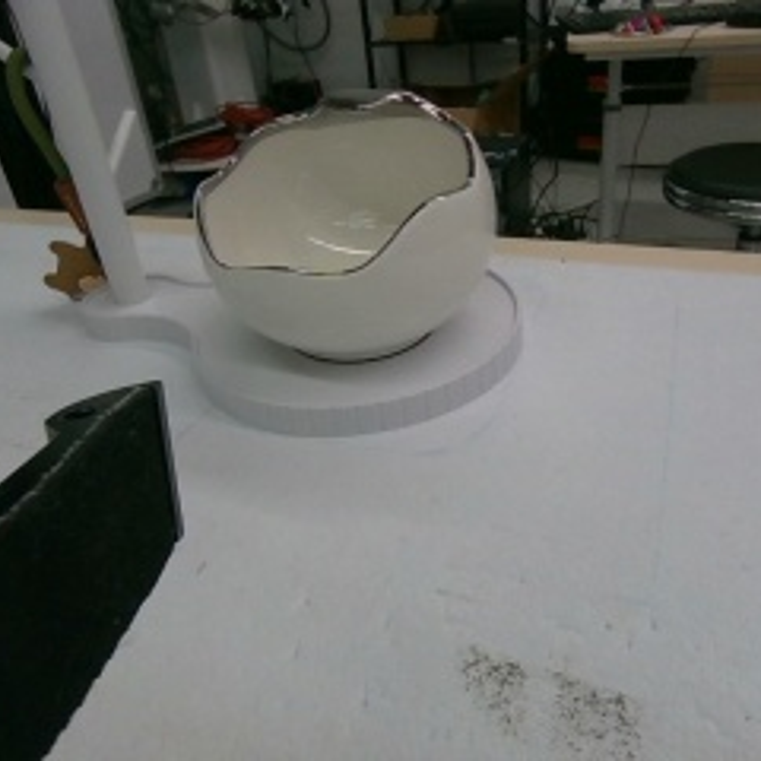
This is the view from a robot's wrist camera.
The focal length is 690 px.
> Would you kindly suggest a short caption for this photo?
Wavy-rimmed bowl on a white stand
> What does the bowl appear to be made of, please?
It appears to be made of glazed ceramic.
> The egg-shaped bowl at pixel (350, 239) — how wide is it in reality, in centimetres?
12.4
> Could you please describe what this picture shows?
A cream-colored bowl with a wavy, dark-edged rim sits on a round white base on a pale tabletop, with a black gripper part at the left and a cluttered room behind.
